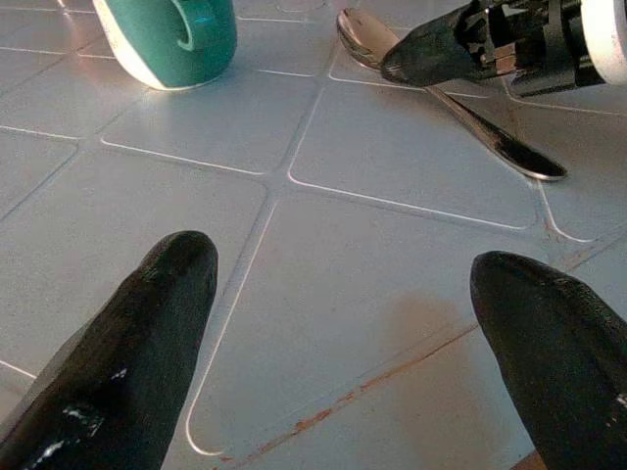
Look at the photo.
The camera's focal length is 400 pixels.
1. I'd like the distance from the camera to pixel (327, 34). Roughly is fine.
31 cm.
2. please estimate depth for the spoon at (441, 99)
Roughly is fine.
21 cm.
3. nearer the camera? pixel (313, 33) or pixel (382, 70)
Pixel (382, 70).
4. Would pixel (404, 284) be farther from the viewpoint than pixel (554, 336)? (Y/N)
Y.
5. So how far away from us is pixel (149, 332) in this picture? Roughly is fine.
6 cm.
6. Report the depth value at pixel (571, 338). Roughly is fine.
7 cm.
